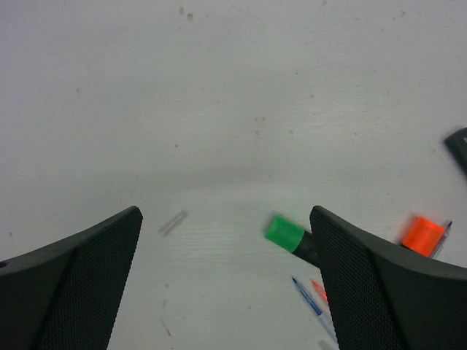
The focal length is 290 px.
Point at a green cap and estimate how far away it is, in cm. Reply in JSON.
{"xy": [282, 232], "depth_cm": 27.9}
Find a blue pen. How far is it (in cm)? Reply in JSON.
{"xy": [322, 317], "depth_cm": 29.4}
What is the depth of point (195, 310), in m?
0.312
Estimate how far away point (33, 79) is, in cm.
30.9
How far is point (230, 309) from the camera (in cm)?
30.8
